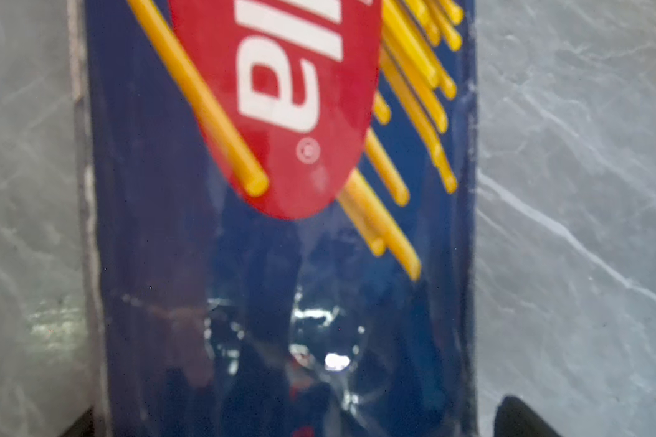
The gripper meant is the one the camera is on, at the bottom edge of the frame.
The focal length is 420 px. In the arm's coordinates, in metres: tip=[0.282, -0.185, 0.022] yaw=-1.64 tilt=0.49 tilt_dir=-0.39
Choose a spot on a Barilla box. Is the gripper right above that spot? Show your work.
Barilla box: pixel (275, 78)
Spot straight below the gripper: (305, 426)
Error right in the image ≈ -0.009 m
Error up in the image ≈ 0.064 m
Image right, in the arm's axes = (cos(yaw), sin(yaw)) = (cos(-1.64), sin(-1.64)) = (-0.069, -0.998)
Image up, in the arm's axes = (-sin(yaw), cos(yaw)) = (0.998, -0.069)
Move = error right · image right + error up · image up = -0.009 · (-0.069, -0.998) + 0.064 · (0.998, -0.069) = (0.064, 0.005) m
New position = tip + move = (0.282, -0.185) + (0.064, 0.005) = (0.346, -0.180) m
Length of the move = √(0.064² + 0.005²) = 0.064 m
Lined up (within 0.02 m)? 0.064 ≥ 0.02, so no
